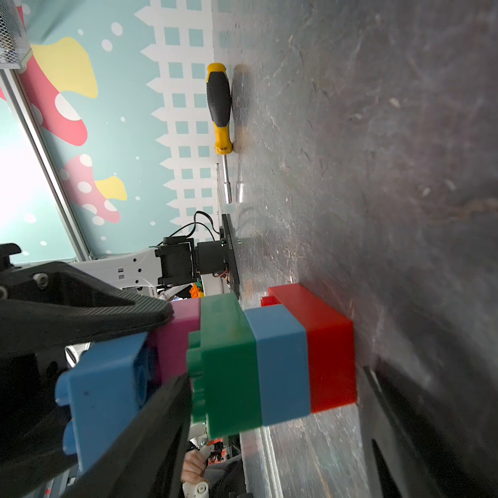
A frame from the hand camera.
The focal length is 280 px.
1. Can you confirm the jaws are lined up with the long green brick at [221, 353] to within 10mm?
No
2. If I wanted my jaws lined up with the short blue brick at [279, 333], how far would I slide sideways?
Probably 3mm right.
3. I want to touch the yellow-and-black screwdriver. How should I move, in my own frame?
It's 70mm left, 91mm up and 344mm forward.
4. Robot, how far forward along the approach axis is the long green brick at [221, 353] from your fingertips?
7mm in the pointing direction.
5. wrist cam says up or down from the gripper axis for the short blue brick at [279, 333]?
The gripper should go up.
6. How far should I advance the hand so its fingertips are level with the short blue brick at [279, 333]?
15mm more.
